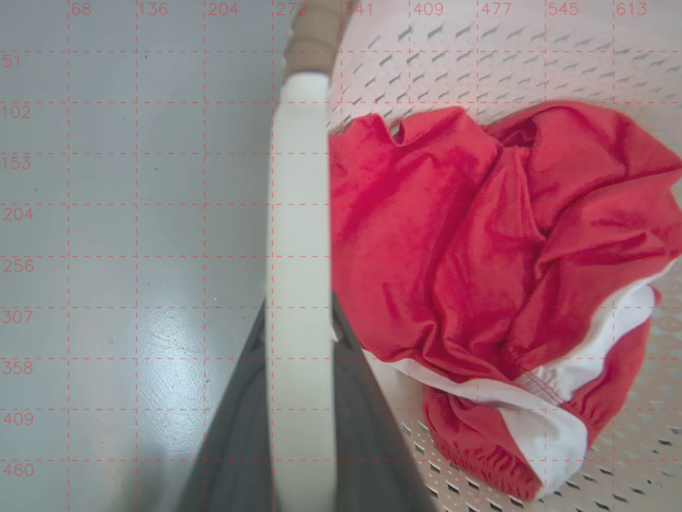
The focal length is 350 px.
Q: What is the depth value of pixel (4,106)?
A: About 25.7 centimeters
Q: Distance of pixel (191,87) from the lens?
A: About 28.6 centimeters
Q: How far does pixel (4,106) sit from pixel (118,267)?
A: About 17.1 centimeters
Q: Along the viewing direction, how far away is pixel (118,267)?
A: About 26.9 centimeters
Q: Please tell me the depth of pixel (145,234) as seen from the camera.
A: About 27.2 centimeters
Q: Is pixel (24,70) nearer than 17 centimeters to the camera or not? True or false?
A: False
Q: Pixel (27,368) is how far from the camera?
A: About 24.9 centimeters
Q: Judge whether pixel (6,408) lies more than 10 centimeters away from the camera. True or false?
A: True
